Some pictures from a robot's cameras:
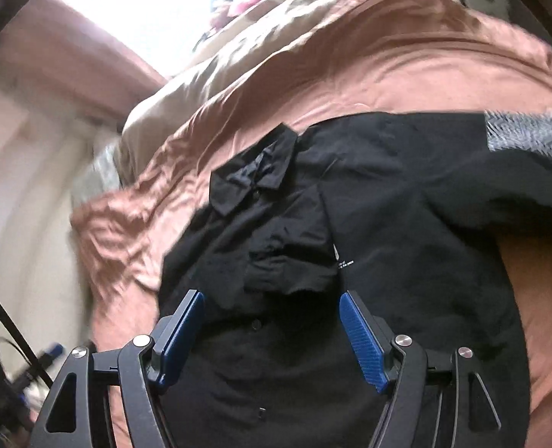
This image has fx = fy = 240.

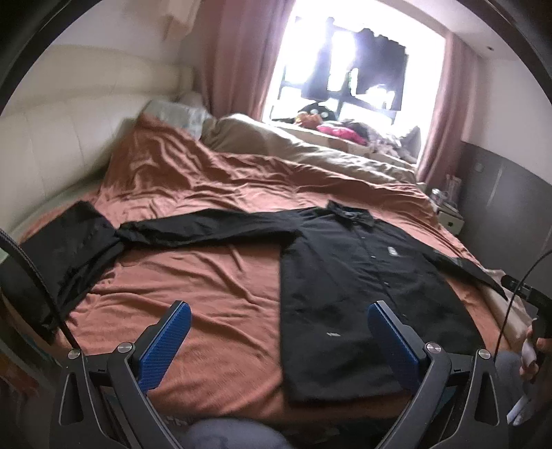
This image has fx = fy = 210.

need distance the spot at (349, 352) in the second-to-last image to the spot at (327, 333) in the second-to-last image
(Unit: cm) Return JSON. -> {"answer_cm": 3.8}
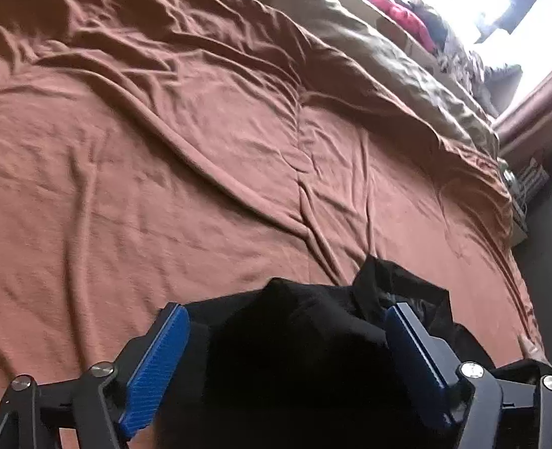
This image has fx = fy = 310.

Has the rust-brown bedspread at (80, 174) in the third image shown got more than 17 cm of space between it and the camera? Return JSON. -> {"answer": true}
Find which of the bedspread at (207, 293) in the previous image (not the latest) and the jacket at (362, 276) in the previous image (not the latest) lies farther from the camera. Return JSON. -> {"answer": "jacket"}
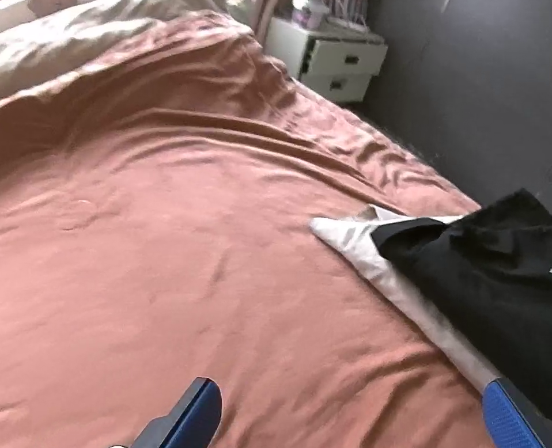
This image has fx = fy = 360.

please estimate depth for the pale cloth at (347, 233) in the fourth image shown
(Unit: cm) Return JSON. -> {"answer_cm": 42.2}
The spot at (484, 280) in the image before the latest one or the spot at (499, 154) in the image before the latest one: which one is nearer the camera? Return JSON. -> {"answer": "spot at (484, 280) in the image before the latest one"}
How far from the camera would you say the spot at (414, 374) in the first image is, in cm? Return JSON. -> {"answer_cm": 5.2}
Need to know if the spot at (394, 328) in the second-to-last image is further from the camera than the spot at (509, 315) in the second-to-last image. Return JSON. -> {"answer": false}
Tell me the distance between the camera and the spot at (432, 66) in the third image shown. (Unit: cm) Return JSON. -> {"answer_cm": 129.2}
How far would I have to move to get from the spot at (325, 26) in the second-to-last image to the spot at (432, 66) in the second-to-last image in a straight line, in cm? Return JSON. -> {"answer_cm": 88.6}
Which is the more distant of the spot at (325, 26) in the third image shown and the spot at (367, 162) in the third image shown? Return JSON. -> {"answer": "spot at (325, 26) in the third image shown"}
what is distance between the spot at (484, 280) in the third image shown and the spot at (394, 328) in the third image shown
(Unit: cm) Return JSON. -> {"answer_cm": 64.0}
